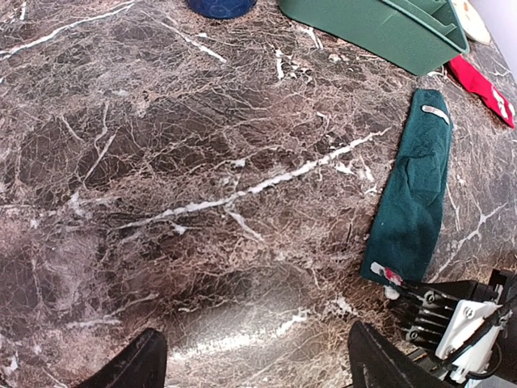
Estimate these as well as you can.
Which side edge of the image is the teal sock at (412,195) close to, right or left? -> right
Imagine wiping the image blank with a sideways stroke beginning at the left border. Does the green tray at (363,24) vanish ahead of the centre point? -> no
